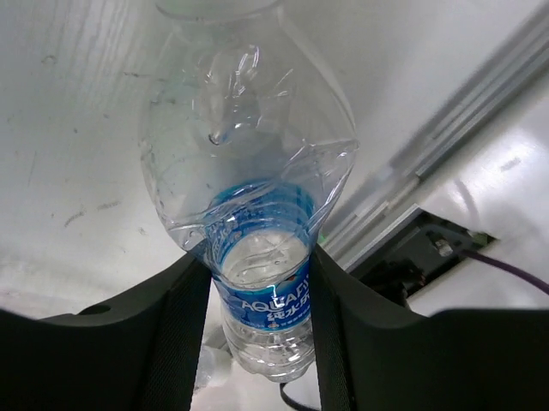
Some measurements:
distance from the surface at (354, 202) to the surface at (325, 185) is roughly 3.6 centimetres
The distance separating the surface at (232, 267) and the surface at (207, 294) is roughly 1.9 centimetres.
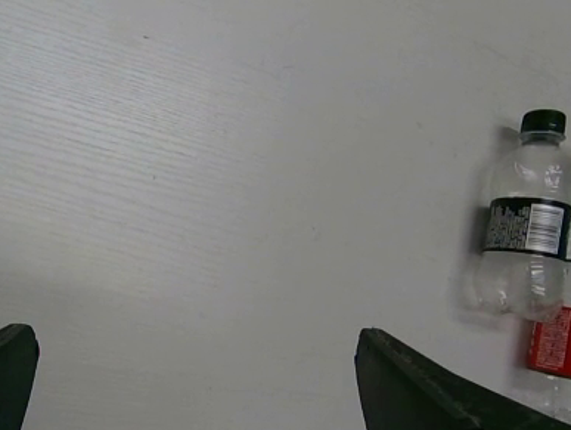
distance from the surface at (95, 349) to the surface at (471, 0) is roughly 38.4 centimetres
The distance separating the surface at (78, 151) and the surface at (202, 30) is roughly 11.2 centimetres.
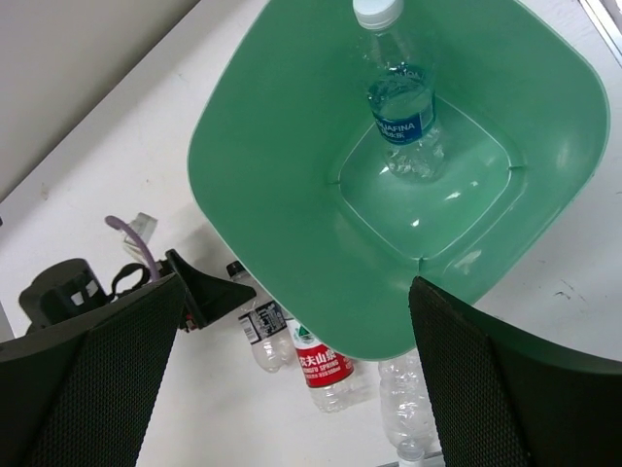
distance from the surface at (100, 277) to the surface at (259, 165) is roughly 51.5 centimetres
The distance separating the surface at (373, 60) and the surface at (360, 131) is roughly 15.4 centimetres.
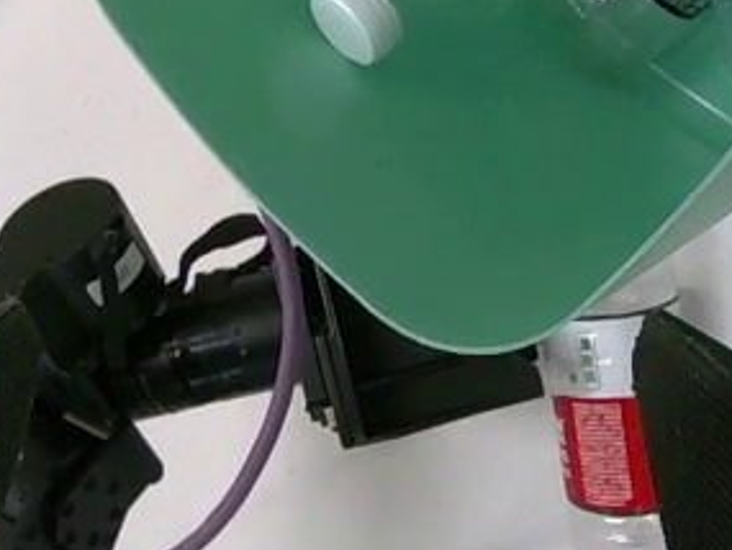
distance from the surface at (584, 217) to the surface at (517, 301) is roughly 7.2 centimetres
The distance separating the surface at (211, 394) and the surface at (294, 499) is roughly 24.3 centimetres.
